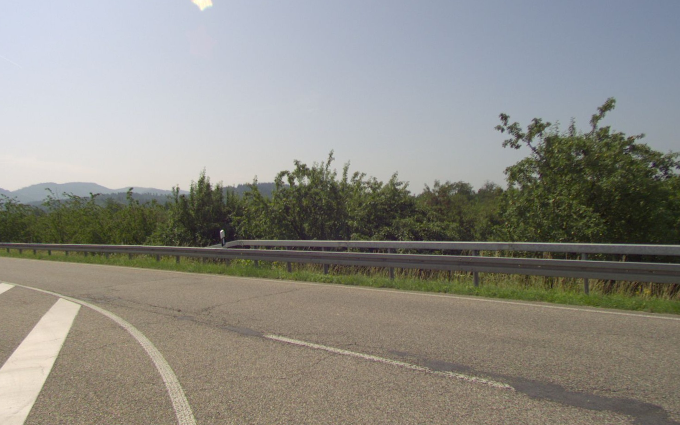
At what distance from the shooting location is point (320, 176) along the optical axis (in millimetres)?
18208

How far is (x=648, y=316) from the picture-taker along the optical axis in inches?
270

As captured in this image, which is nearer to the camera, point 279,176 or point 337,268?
point 337,268

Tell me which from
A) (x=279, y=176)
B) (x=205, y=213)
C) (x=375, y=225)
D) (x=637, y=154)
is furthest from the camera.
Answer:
(x=205, y=213)

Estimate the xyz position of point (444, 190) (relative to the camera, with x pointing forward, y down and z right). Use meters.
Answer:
(33.21, -1.50, 7.34)

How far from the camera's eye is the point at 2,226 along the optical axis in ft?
156

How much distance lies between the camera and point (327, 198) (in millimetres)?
17664

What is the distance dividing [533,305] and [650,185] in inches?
209

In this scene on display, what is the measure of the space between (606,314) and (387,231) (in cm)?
1025

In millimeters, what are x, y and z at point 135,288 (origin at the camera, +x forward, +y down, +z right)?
(11858, 1946, -5402)

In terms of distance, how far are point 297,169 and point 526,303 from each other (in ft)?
34.8

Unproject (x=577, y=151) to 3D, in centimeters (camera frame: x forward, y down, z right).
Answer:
(1192, -148, 587)

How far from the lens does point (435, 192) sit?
33.9 meters

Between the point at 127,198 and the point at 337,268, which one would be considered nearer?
the point at 337,268

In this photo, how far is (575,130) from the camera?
14.6 meters

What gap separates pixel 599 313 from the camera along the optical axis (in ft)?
22.9

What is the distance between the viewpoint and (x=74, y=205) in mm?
37391

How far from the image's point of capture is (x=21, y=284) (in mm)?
13639

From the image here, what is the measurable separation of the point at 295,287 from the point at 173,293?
283 cm

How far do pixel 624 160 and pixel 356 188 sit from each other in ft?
35.1

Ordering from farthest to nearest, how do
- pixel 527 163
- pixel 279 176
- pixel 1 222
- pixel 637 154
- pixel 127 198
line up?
pixel 1 222
pixel 127 198
pixel 279 176
pixel 527 163
pixel 637 154

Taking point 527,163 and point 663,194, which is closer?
point 663,194

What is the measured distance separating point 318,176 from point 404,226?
3.90m
